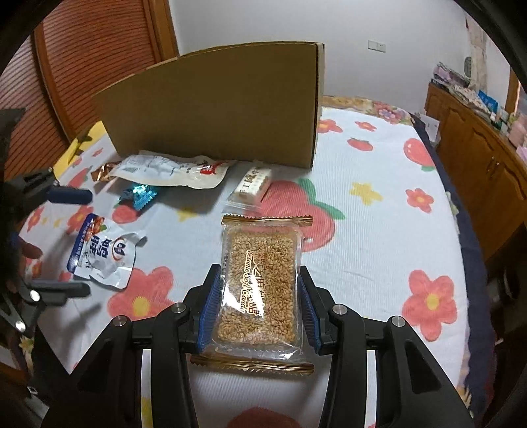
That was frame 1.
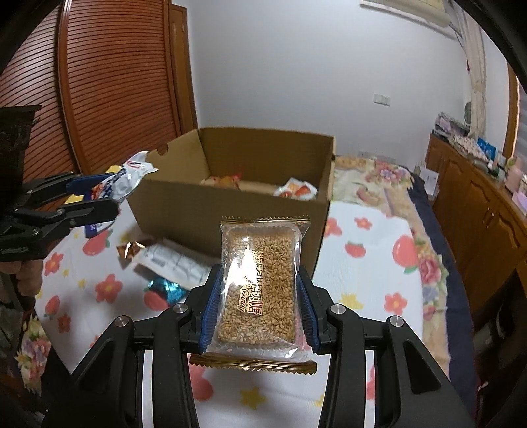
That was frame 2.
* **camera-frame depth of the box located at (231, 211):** 214 mm
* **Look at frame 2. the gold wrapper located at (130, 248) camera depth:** 275 mm
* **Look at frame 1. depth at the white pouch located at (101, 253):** 133 mm
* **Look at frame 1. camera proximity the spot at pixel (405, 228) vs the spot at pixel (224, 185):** the spot at pixel (405, 228)
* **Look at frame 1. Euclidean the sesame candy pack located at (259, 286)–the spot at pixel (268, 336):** 27 mm
